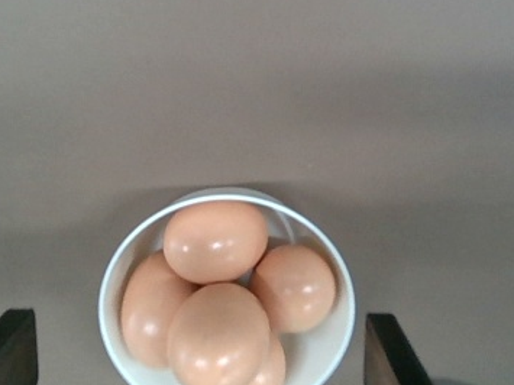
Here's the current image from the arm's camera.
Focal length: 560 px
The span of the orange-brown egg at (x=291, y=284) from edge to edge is 1.5 in.
